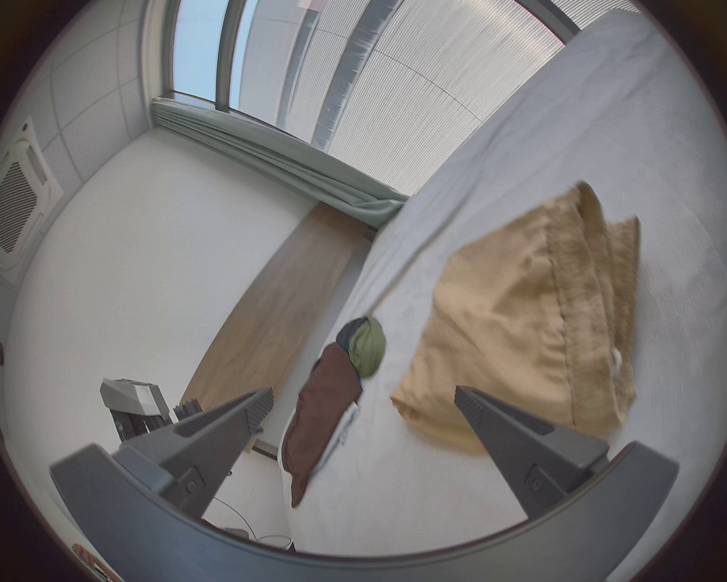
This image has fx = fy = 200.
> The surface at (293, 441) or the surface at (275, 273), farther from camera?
The surface at (275, 273).
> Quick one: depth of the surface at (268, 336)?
87.6 cm.
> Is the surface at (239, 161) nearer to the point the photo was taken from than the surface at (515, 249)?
Nope.
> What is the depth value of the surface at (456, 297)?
21.7 cm.
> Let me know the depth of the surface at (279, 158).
104.5 cm.
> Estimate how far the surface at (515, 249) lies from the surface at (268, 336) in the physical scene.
97.0 cm.
